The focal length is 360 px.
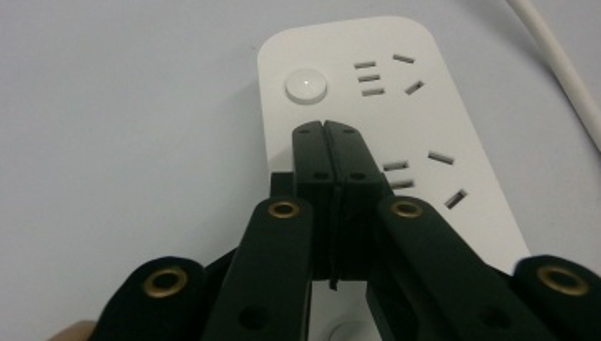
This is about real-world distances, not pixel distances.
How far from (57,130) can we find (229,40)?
0.095 m

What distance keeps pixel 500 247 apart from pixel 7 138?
0.686 ft

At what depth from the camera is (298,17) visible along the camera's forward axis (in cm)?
19.6

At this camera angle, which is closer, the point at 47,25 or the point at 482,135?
the point at 482,135

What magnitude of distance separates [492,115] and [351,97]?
0.072 m

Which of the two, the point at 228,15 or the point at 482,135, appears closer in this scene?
the point at 482,135

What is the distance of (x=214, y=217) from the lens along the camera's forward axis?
14.2 cm

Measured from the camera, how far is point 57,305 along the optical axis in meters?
0.129

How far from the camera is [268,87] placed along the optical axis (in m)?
0.133

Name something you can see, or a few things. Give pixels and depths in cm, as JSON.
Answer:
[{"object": "power strip", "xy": [409, 122], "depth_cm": 12.1}, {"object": "round switch button", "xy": [306, 87], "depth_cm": 13.0}]

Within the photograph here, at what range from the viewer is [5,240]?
0.143 m

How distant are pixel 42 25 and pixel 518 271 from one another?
0.848ft

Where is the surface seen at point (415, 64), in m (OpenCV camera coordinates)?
(0.043, -0.039, 0.134)

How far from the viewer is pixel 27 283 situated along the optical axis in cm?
13.3

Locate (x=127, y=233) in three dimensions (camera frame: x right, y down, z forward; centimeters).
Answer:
(-6.8, 2.5, 14.1)

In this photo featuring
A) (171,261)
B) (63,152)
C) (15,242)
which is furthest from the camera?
(63,152)

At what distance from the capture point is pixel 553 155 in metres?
0.146

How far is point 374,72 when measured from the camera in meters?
0.133
